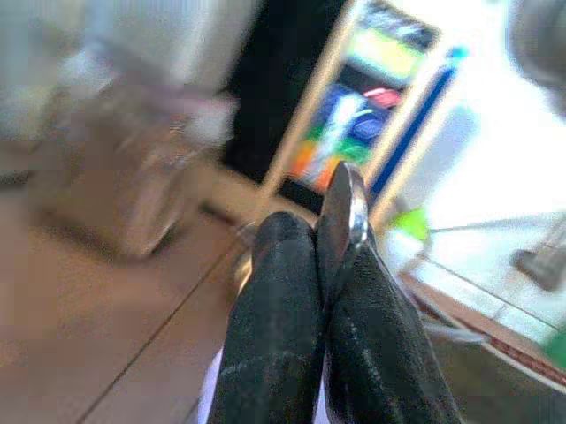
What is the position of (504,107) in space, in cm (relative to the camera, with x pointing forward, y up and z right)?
(48.8, 14.2, 30.2)

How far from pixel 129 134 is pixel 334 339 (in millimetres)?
234

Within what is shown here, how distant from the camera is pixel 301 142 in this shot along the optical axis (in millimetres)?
370

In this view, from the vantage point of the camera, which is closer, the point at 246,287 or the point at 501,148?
the point at 246,287

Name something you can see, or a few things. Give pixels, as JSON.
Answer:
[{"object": "shiny handle", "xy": [355, 201]}]

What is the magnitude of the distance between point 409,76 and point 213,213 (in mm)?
253

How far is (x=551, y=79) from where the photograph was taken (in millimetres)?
459

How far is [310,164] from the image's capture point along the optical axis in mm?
375

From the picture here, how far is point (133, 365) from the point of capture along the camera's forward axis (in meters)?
0.221

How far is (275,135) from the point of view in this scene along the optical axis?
37.1 cm

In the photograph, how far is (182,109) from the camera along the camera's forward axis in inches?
9.96

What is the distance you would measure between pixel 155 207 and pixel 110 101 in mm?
81

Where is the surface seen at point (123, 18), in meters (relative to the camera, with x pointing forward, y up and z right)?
(0.226, 0.122, -0.103)

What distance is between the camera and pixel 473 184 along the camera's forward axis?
518mm

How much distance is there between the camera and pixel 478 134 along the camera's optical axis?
50.1cm

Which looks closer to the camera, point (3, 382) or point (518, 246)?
point (3, 382)

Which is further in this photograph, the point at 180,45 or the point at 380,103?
the point at 380,103

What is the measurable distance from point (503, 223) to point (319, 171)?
1.088ft
